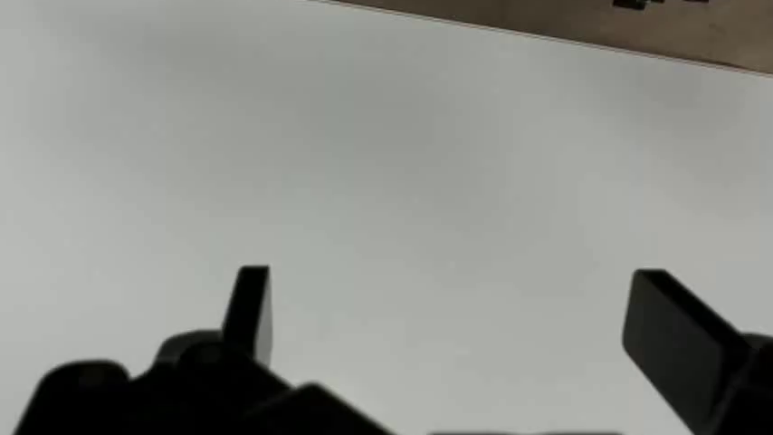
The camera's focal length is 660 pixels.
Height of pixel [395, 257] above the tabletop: 0.0 cm
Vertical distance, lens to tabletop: 49.0 cm
